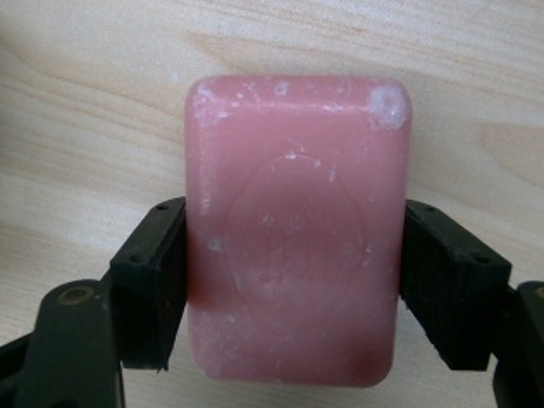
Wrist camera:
Any idea how wide the pink soap bar @ (298, 138) is?
=> About 1.8 in.
How far off is the pink soap bar @ (298, 138) from whoever took this picture?
=> About 3.0 in.
Give the true size of the pink soap bar @ (298, 138) along its longest axis.
=> About 2.6 in.
